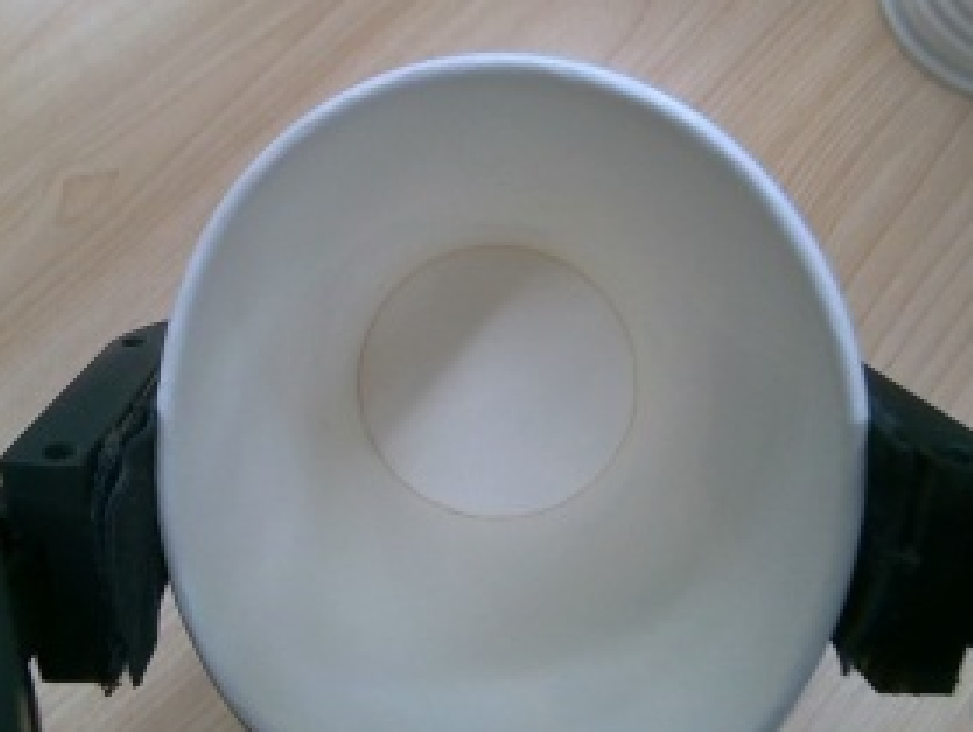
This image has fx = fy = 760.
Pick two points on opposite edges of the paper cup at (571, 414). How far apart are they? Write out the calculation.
Real span: about 7.2 cm
Edges: (162, 419), (862, 411)
Span in pixels = sqrt((862 - 162)^2 + (419 - 411)^2) = 700 px
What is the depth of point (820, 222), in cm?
21.9
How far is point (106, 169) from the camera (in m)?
0.212
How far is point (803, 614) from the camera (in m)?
0.078
